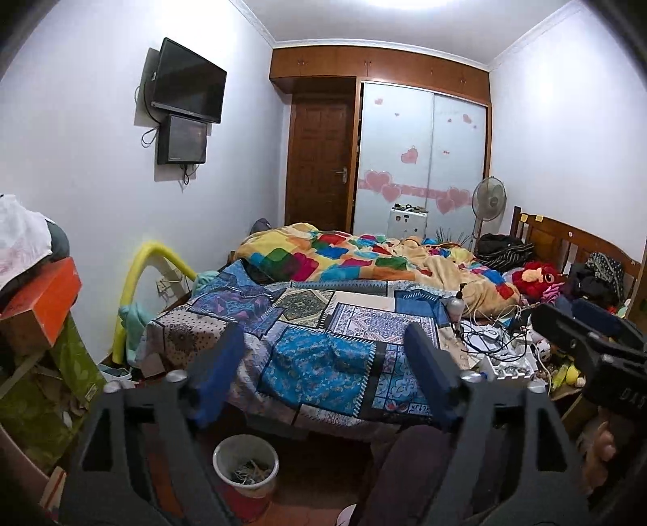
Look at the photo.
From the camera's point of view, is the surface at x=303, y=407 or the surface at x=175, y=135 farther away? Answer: surface at x=175, y=135
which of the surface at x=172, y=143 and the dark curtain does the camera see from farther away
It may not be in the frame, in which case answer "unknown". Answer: unknown
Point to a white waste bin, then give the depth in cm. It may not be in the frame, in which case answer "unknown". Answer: x=245, y=465, 58.0cm
